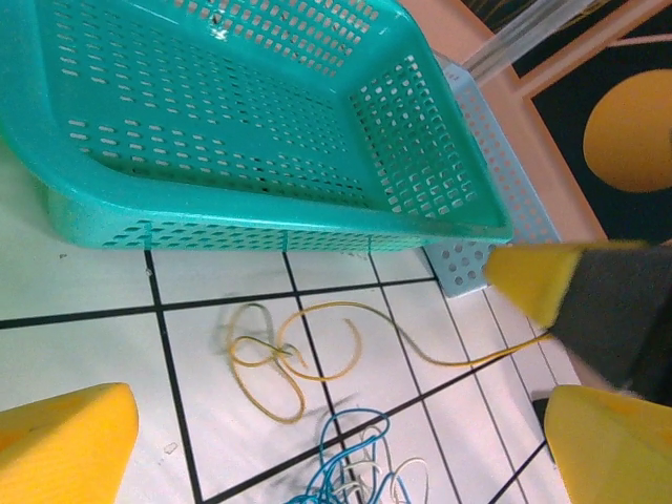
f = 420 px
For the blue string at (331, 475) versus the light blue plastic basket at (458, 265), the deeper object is the light blue plastic basket.
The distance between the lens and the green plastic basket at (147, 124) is 10.4 inches.
